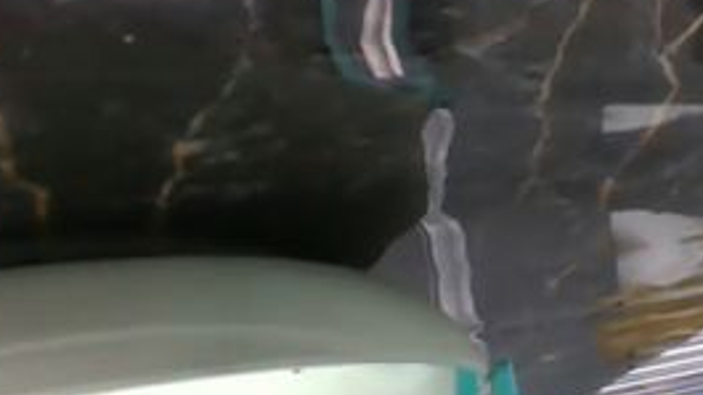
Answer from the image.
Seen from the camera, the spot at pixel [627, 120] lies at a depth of 21.5 centimetres.
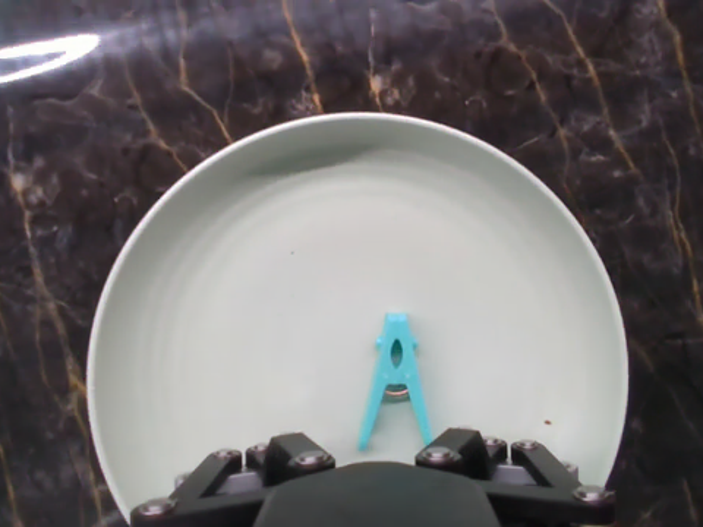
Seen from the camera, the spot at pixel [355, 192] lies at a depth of 26.3 centimetres.
